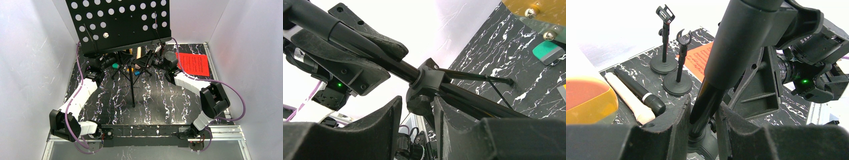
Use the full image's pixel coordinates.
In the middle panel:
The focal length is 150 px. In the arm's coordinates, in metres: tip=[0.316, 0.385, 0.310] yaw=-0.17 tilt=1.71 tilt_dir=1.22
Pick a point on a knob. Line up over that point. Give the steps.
Knob: pixel (420, 105)
Going straight down, the gripper lands at: (418, 99)
Gap right in the image ≈ -0.002 m
Gap up in the image ≈ -0.005 m
Image right, in the arm's axes = (cos(yaw), sin(yaw)) = (cos(-0.17), sin(-0.17)) = (0.986, -0.169)
Image up, in the arm's axes = (-sin(yaw), cos(yaw)) = (0.169, 0.986)
Move = gap right × image right + gap up × image up = -0.002 × (0.986, -0.169) + (-0.005) × (0.169, 0.986) = (-0.003, -0.005) m
Goal = tip + move = (0.316, 0.385) + (-0.003, -0.005) = (0.313, 0.380) m
Distance to move = √((-0.003)² + (-0.005)²) = 0.006 m
Already lined up (within 0.02 m)? 0.006 < 0.02, so yes
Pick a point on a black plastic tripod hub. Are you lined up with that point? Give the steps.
Black plastic tripod hub: pixel (426, 81)
Going straight down, the gripper lands at: (418, 99)
Gap right in the image ≈ 0.016 m
Gap up in the image ≈ 0.012 m
Image right, in the arm's axes = (cos(yaw), sin(yaw)) = (cos(-0.17), sin(-0.17)) = (0.986, -0.169)
Image up, in the arm's axes = (-sin(yaw), cos(yaw)) = (0.169, 0.986)
Move = gap right × image right + gap up × image up = 0.016 × (0.986, -0.169) + 0.012 × (0.169, 0.986) = (0.018, 0.009) m
Goal = tip + move = (0.316, 0.385) + (0.018, 0.009) = (0.334, 0.394) m
Distance to move = √(0.018² + 0.009²) = 0.02012 m
Lined up (within 0.02 m)? 0.02012 ≥ 0.02, so no
